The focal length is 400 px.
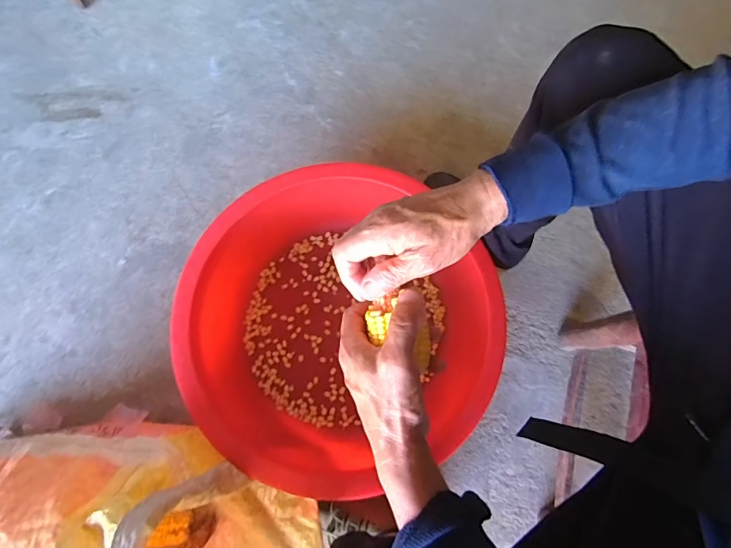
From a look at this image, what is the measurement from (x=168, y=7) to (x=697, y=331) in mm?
1208

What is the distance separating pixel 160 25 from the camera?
3.115ft

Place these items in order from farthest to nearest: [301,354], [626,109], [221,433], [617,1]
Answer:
[617,1] > [301,354] > [221,433] > [626,109]

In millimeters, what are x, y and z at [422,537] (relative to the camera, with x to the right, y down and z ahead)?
(37, 169, 260)

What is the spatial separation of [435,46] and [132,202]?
779mm

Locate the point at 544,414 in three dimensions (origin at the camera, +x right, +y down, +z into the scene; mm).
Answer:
(333, 261, 741)

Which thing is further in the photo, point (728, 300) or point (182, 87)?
point (182, 87)

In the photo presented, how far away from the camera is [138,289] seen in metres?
0.804

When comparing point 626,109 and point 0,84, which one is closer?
point 626,109

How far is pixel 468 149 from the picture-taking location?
0.874m

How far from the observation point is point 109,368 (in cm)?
76.6

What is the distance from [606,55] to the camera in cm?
33.5

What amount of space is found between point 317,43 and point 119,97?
463 mm

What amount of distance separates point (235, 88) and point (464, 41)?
562mm

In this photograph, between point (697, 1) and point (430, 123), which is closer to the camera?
point (430, 123)

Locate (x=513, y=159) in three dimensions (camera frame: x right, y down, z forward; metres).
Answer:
(0.113, -0.087, 0.299)

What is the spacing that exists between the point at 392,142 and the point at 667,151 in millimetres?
651

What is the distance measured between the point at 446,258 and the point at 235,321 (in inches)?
20.29

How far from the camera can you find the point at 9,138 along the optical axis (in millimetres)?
878

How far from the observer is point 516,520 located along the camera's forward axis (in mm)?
699

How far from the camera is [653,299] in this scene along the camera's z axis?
14.88 inches

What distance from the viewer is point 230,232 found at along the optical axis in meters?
0.673

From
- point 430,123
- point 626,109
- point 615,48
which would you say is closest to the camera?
point 626,109
